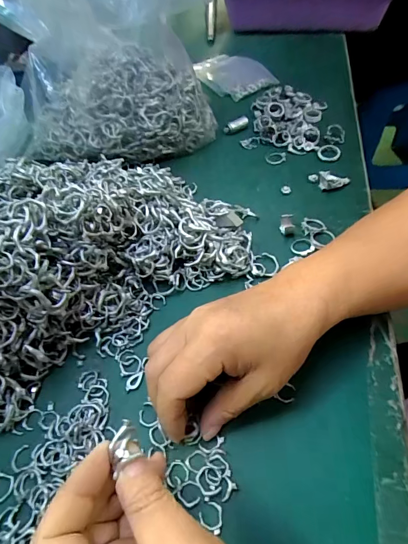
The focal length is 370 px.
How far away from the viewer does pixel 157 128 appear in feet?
1.306

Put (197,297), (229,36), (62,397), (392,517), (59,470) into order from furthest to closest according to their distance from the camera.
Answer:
1. (229,36)
2. (197,297)
3. (62,397)
4. (59,470)
5. (392,517)

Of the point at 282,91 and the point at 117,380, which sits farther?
the point at 282,91

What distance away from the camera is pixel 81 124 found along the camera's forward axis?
0.404m

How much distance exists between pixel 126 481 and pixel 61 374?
0.473 ft

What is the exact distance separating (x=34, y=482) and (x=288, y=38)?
688 millimetres

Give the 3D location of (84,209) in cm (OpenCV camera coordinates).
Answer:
(-8.5, -4.4, 26.4)

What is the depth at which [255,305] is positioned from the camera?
0.228 meters

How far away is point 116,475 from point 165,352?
7.6cm

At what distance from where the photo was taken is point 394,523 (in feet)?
0.692

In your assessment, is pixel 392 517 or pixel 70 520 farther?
pixel 392 517

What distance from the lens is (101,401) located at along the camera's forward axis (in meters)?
0.269

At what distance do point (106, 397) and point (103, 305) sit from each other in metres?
0.070

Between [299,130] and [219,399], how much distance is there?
335 millimetres

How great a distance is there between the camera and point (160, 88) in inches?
15.40

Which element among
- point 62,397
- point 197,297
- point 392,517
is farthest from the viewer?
point 197,297

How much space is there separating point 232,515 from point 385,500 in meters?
0.091

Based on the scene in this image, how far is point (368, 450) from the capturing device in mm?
235

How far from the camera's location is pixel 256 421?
9.96 inches

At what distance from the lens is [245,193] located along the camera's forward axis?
0.402 metres

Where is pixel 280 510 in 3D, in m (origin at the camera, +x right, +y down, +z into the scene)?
(0.046, 0.142, 0.221)

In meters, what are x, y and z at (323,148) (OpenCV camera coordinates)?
(0.136, -0.141, 0.422)

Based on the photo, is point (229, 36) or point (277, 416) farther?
point (229, 36)
